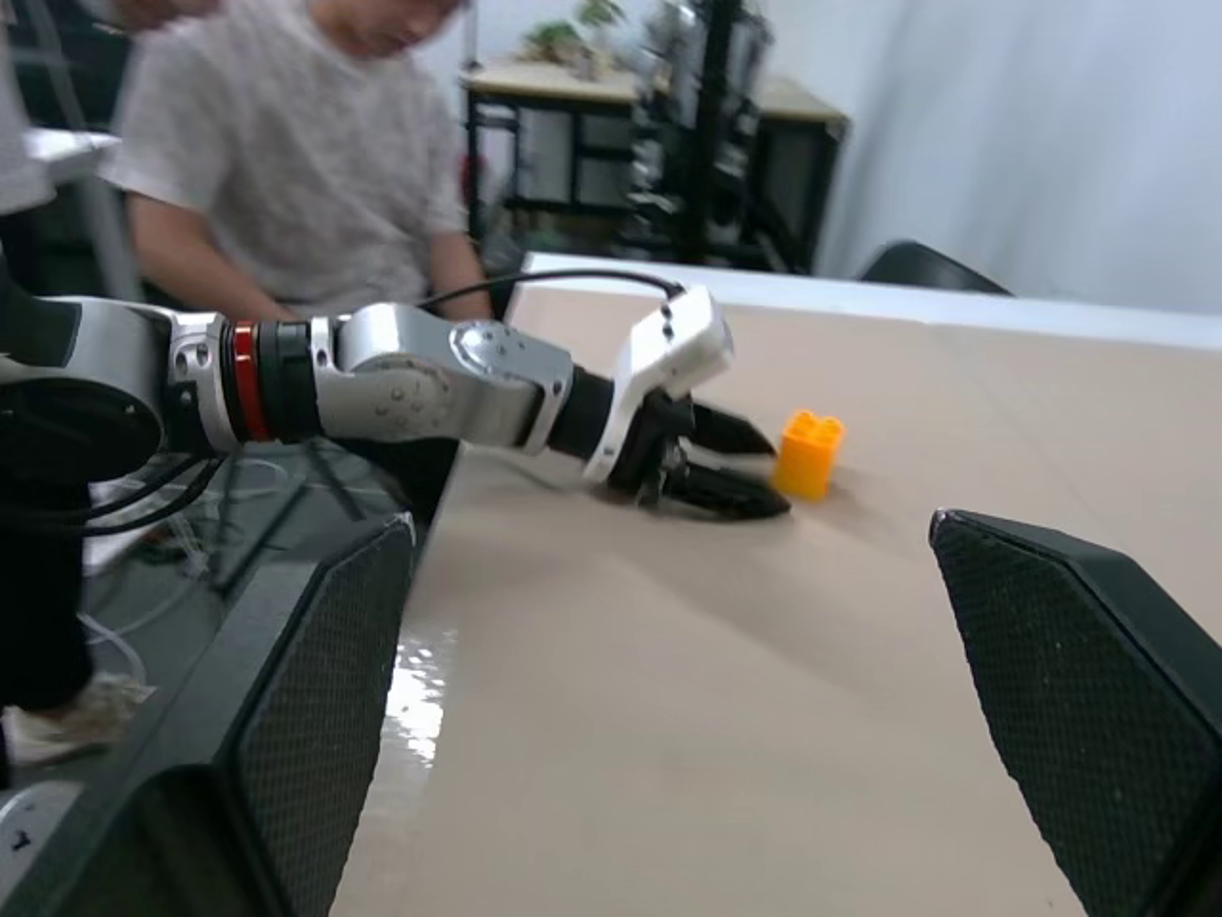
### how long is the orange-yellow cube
1.8 in

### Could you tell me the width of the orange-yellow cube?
1.2 in

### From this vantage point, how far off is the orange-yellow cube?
16.6 in

